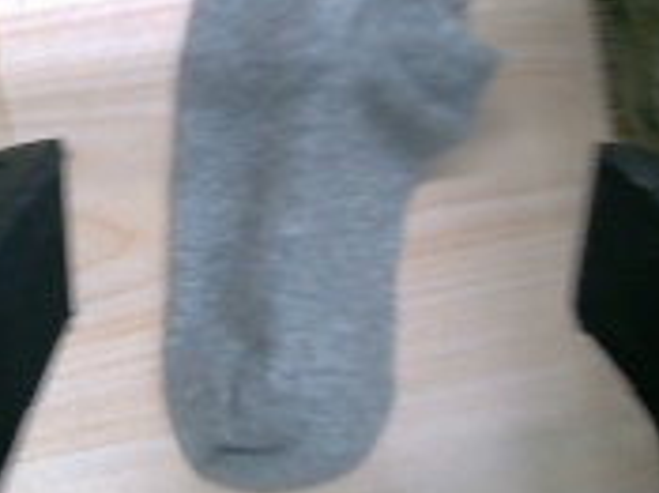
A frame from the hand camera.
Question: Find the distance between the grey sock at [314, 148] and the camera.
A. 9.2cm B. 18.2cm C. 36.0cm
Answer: B

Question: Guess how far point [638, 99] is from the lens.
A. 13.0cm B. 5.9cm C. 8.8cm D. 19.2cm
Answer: D

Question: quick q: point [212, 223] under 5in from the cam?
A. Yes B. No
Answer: B

